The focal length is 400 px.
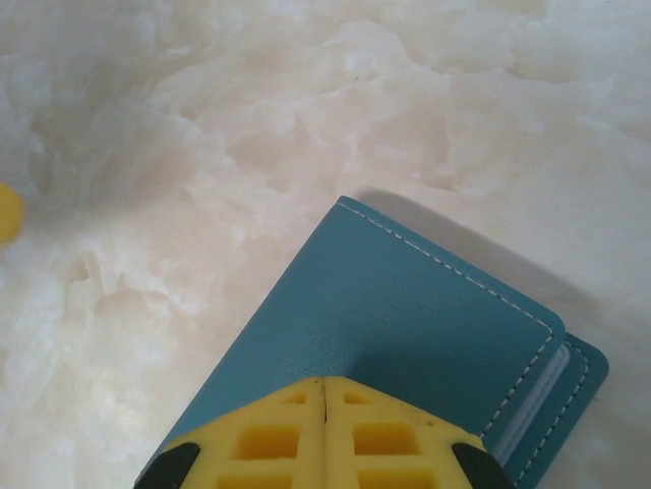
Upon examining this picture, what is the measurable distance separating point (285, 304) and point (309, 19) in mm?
119

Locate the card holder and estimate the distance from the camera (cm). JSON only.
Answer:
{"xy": [407, 317], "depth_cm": 10.4}

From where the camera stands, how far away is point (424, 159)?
5.08 inches

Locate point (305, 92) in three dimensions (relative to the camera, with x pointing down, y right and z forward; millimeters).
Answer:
(-60, -8, 153)

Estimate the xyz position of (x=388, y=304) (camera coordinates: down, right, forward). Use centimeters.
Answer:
(1.5, 1.7, 10.7)

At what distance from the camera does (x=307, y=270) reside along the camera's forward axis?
11.8cm

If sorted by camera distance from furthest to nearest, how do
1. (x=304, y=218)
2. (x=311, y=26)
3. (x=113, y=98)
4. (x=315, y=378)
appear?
(x=113, y=98) > (x=311, y=26) > (x=304, y=218) > (x=315, y=378)

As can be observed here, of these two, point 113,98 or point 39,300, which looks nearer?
point 39,300

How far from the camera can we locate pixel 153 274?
151 millimetres

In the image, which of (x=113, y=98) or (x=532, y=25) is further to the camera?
(x=113, y=98)

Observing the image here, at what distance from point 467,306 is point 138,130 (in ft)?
0.514

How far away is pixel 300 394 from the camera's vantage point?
82mm

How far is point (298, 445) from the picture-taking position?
2.52 inches

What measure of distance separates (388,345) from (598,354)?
0.051 meters

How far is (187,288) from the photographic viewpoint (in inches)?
5.68

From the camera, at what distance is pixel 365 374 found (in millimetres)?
103

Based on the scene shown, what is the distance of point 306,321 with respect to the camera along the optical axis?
0.115m

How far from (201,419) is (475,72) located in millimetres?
138
